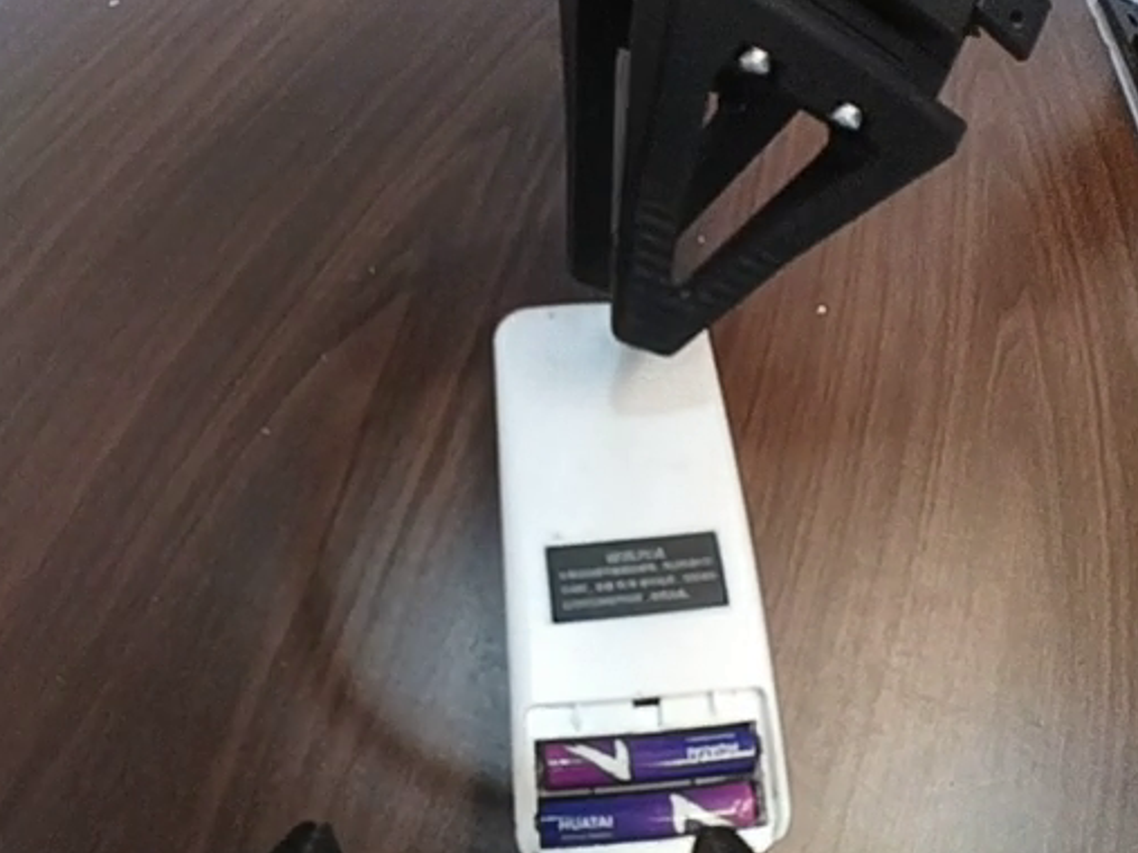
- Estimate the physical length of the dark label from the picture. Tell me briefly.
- The longest visible dimension of the dark label is 3.6 centimeters.
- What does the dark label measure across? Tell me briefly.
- The dark label measures 1.6 centimeters across.
